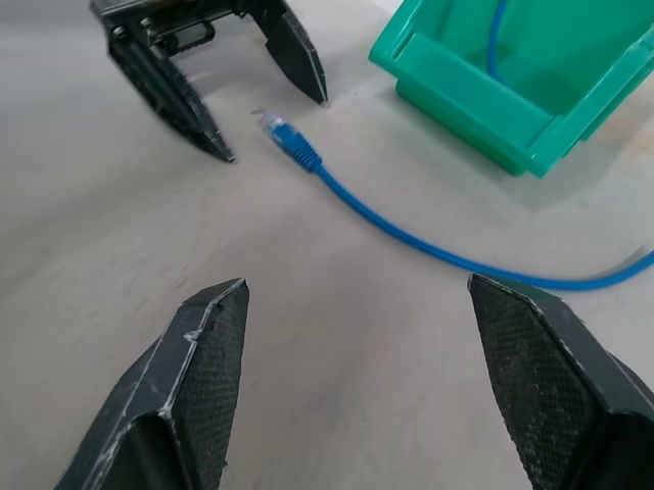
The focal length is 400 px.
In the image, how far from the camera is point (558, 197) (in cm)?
21.9

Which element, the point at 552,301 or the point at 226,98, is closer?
the point at 552,301

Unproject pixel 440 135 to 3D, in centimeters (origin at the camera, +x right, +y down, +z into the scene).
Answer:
(7.1, -6.5, 23.9)

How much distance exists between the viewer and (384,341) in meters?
0.149

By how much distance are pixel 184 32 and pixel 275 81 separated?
55mm

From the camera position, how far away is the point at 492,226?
0.651 feet

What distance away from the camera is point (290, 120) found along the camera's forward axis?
0.219m

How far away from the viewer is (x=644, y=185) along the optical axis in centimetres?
23.6

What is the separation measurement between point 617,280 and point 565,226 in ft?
0.114

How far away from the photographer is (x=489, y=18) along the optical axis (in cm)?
27.2

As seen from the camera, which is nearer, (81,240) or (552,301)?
(552,301)

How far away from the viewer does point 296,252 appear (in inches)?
6.68

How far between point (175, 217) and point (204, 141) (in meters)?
0.047

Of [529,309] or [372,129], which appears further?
[372,129]

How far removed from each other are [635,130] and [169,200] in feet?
0.984

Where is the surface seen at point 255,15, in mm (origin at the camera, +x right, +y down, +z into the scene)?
(-38, -135, 237)

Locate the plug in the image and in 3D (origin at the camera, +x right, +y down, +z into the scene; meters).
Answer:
(277, 129), at (-0.023, -0.061, 0.213)

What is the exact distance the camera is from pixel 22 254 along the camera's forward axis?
0.477 ft
